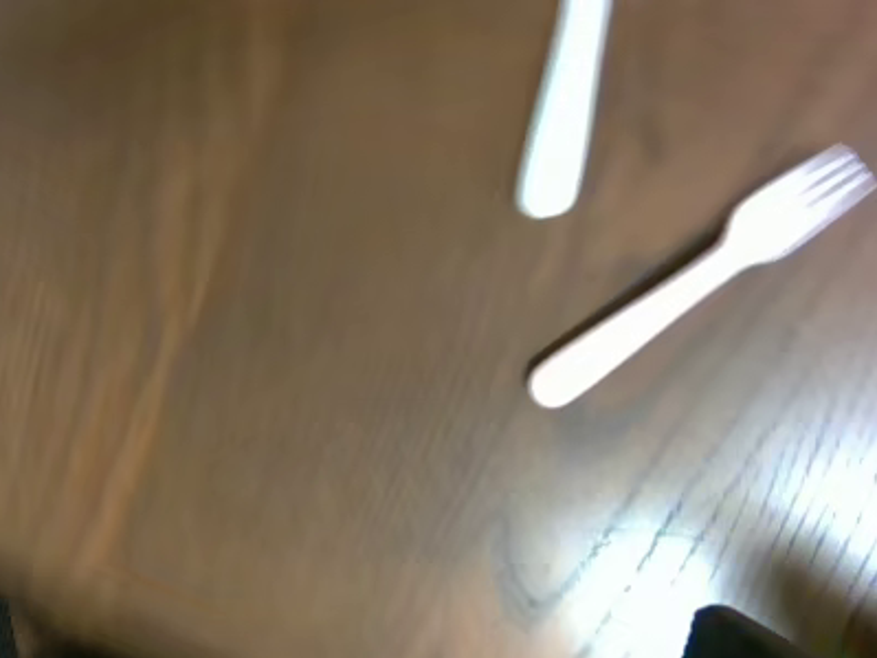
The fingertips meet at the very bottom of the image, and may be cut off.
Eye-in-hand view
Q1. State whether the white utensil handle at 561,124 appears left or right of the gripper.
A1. right

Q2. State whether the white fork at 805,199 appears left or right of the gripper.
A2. right

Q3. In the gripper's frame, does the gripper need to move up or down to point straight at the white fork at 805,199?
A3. up

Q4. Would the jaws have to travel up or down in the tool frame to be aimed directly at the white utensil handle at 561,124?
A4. up

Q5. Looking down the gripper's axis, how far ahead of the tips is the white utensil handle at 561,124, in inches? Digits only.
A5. 10.4

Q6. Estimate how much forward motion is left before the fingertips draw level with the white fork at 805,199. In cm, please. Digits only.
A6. 23.7

